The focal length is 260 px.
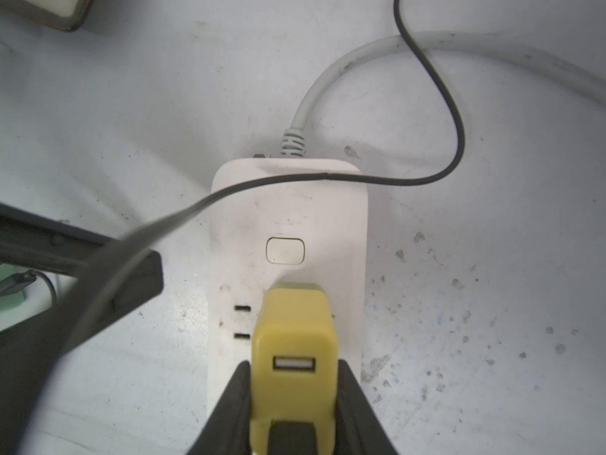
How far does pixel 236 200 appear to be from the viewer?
4.54 inches

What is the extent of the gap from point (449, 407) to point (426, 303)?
0.181 ft

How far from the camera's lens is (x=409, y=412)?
0.475 ft

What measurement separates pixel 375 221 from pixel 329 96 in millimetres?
69

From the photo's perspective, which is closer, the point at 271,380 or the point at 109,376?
the point at 271,380

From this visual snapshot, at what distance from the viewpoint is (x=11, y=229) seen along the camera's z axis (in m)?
0.072

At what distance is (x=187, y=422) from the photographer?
0.508ft

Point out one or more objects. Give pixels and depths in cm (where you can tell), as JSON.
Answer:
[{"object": "thin black cable", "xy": [455, 117]}, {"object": "yellow plug block", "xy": [293, 323], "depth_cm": 7.5}]

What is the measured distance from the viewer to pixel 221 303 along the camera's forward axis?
0.118m

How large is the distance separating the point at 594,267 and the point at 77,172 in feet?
0.959

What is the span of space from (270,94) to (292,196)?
2.54 inches

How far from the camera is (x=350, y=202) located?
0.380 feet

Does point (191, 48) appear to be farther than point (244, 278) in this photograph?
Yes

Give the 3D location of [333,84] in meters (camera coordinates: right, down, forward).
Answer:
(0.017, -0.073, 0.140)

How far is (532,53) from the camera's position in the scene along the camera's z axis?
0.439ft

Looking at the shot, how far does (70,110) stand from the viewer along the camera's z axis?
0.151 m

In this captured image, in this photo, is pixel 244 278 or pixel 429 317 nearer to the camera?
pixel 244 278

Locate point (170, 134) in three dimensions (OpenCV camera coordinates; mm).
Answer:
(-78, -51, 147)
